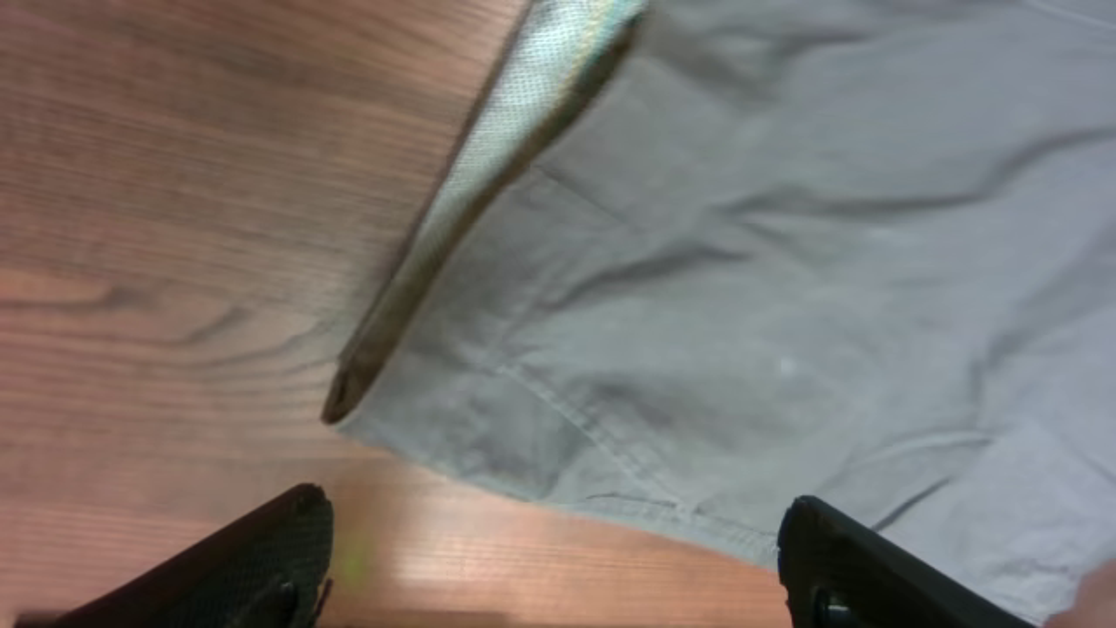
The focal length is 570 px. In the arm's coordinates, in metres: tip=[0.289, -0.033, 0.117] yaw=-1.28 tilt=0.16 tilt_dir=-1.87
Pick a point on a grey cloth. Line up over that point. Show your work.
Grey cloth: at (769, 306)
Going straight down, the gripper lands at: (511, 228)
Error right in the image ≈ 0.105 m
Error up in the image ≈ -0.039 m
Image right, in the arm's axes = (cos(yaw), sin(yaw)) = (cos(-1.28), sin(-1.28)) = (0.287, -0.958)
Image up, in the arm's axes = (-sin(yaw), cos(yaw)) = (0.958, 0.287)
Move = error right × image right + error up × image up = 0.105 × (0.287, -0.958) + (-0.039) × (0.958, 0.287) = (-0.007, -0.112) m
Target = tip + move = (0.289, -0.033) + (-0.007, -0.112) = (0.282, -0.145) m
Distance to move = √((-0.007)² + (-0.112)²) = 0.112 m
Already lined up (within 0.02 m)? 0.112 ≥ 0.02, so no
